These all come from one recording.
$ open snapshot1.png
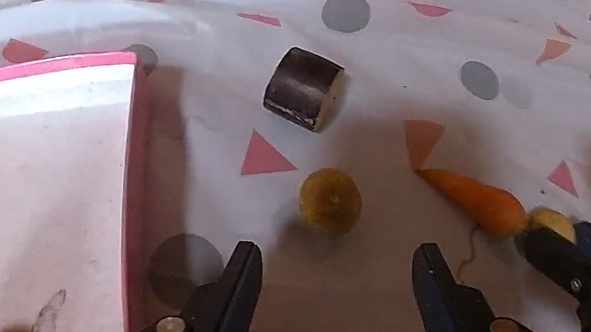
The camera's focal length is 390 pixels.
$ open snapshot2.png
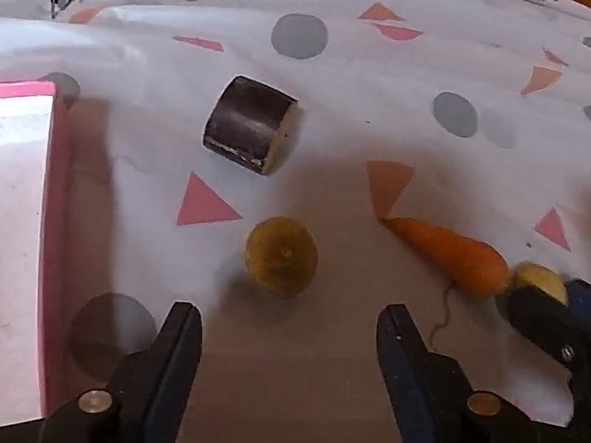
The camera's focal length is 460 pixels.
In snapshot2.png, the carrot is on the right.
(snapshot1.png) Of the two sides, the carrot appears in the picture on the right.
